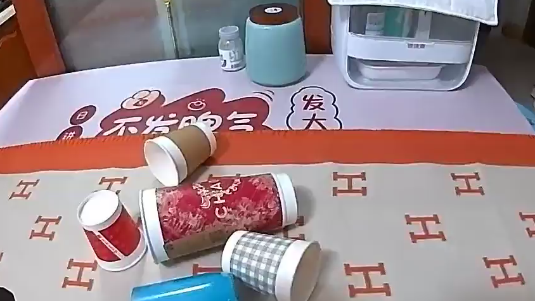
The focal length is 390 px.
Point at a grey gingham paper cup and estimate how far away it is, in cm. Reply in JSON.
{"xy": [280, 267], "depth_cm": 37.3}
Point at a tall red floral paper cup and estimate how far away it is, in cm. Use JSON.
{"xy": [189, 218], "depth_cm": 41.1}
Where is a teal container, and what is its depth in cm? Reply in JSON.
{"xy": [273, 32], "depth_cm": 63.4}
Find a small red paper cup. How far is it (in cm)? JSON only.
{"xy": [111, 229], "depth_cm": 41.0}
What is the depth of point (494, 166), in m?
0.554
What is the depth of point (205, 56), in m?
0.884
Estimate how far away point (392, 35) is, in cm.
63.3
